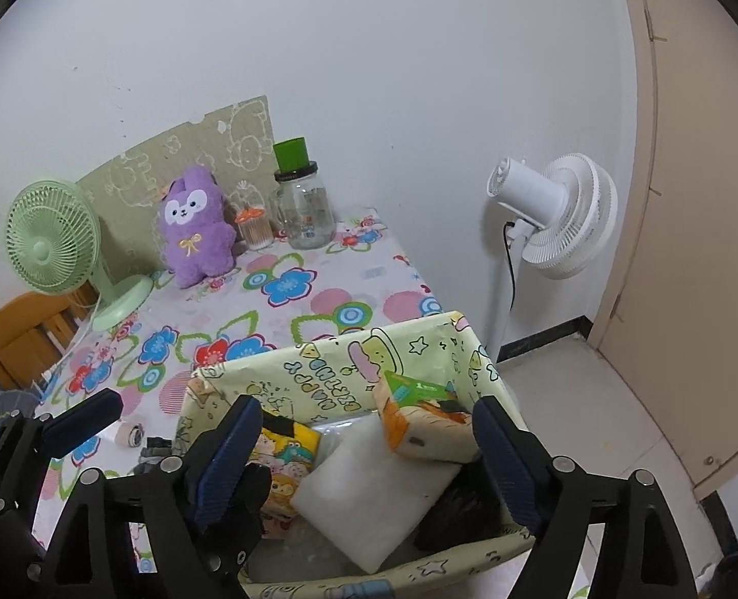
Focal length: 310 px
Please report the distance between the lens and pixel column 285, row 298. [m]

0.422

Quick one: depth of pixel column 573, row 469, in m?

0.061

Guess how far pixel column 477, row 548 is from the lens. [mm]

98

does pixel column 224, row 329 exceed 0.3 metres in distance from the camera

Yes

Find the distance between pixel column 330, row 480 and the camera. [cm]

16.5

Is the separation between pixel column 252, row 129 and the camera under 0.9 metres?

Yes

